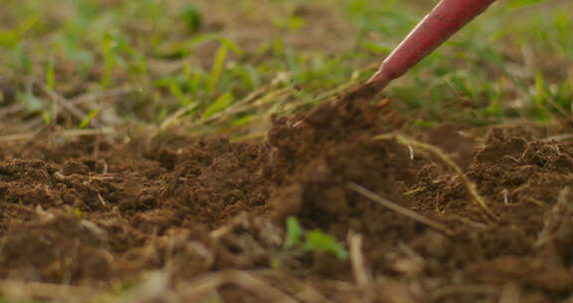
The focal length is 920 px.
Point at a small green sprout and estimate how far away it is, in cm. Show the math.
Location: (310, 240)
Opposite edges: (286, 232), (347, 253)
Span in the image = √((347 − 286)² + (253 − 232)²) = 65 px
True span ≈ 4.6 cm
Distance from the camera = focal length × true span / span in the image = 920 × 4.6 / 65 = 65.1 cm
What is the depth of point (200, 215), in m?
0.79
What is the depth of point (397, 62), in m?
0.79
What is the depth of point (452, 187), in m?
0.83
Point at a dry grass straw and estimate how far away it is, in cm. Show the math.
Location: (449, 163)
Opposite edges: (380, 135), (498, 218)
Span in the image = √((498 − 380)² + (218 − 135)²) = 144 px
True span ≈ 11.8 cm
Distance from the camera = focal length × true span / span in the image = 920 × 11.8 / 144 = 75.4 cm
